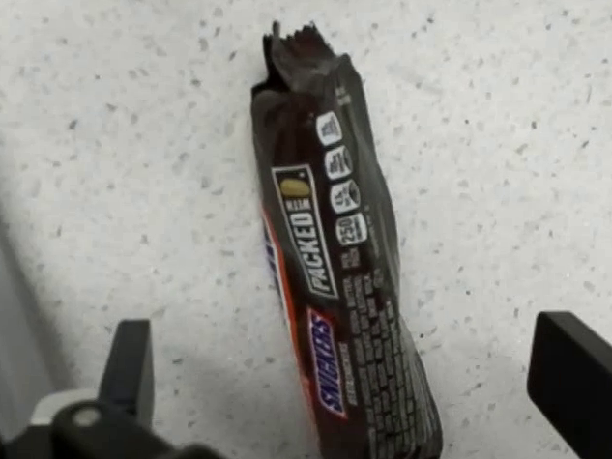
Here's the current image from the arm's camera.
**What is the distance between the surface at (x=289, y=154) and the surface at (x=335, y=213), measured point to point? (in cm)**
1.8cm

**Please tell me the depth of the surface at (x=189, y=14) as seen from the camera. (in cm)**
18.5cm

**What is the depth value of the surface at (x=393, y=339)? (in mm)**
188mm

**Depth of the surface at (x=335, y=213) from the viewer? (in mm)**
175mm

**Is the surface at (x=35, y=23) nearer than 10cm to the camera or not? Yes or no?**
No

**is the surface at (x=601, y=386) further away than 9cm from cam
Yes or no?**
Yes

